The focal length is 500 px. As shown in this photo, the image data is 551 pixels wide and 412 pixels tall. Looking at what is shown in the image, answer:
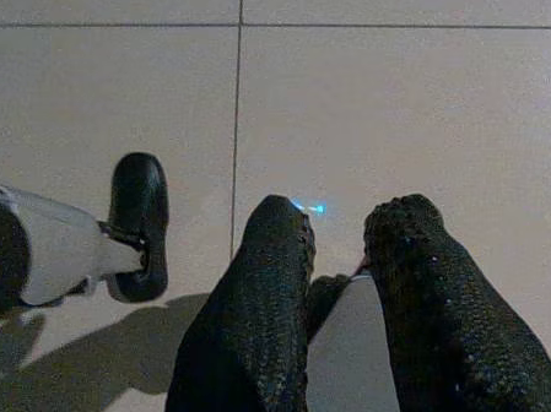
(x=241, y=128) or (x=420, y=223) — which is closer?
(x=420, y=223)

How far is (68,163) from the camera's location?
666mm

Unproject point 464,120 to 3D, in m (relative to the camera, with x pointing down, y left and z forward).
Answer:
(-0.107, -0.238, 0.598)

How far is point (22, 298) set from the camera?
32.4 cm

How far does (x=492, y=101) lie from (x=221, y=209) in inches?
14.56

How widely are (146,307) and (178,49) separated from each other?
0.335 meters

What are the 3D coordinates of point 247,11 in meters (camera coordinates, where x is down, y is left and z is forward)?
(-0.254, 0.037, 0.629)

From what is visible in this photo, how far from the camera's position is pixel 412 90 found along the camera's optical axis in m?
0.604

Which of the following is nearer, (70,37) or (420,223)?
(420,223)

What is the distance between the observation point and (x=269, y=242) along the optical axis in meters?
0.081

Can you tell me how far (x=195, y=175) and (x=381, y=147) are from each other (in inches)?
9.45

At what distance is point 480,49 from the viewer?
59.5cm

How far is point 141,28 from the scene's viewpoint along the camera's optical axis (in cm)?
64.9

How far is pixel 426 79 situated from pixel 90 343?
1.776 ft

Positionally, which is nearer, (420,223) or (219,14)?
(420,223)

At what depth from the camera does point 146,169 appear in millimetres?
598

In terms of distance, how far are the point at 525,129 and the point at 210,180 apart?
405 millimetres

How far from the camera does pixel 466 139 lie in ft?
1.960

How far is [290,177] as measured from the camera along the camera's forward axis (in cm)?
62.2

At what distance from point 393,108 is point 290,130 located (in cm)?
13.3

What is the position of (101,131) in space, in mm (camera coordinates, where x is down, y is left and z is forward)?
(-99, 230, 658)
